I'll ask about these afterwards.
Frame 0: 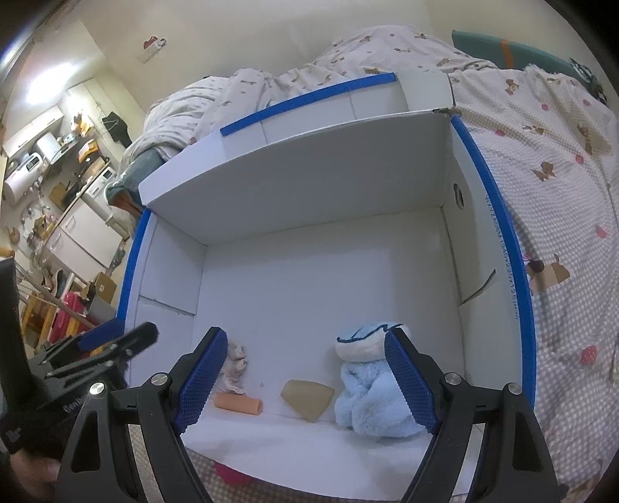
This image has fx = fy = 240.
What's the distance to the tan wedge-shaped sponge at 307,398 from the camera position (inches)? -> That's 7.9 inches.
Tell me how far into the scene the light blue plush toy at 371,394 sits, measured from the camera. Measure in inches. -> Somewhere near 5.4 inches.
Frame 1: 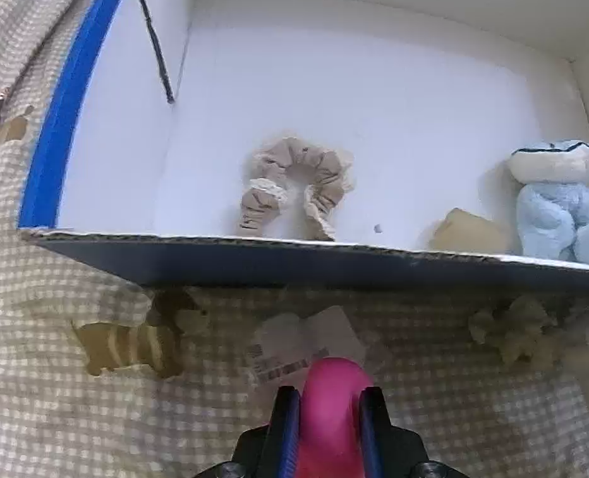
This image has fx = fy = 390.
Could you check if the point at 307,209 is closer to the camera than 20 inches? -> yes
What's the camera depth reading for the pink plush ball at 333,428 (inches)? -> 4.2 inches.
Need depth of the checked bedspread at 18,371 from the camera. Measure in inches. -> 6.1 inches.
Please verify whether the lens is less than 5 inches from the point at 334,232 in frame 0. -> no
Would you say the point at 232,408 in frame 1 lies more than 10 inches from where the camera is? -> no
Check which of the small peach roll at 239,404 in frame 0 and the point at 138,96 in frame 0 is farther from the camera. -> The point at 138,96 in frame 0 is the farther one.
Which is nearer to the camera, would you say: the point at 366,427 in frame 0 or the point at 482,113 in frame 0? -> The point at 366,427 in frame 0 is closer to the camera.
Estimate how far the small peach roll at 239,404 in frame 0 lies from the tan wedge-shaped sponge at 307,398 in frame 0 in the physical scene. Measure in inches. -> Estimated: 2.9 inches.
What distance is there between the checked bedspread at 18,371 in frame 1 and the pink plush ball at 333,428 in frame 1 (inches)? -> My estimate is 6.5 inches.
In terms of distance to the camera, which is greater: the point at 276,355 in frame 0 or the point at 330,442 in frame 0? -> The point at 276,355 in frame 0 sits farther back.
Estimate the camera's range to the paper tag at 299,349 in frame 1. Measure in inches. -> 6.7 inches.
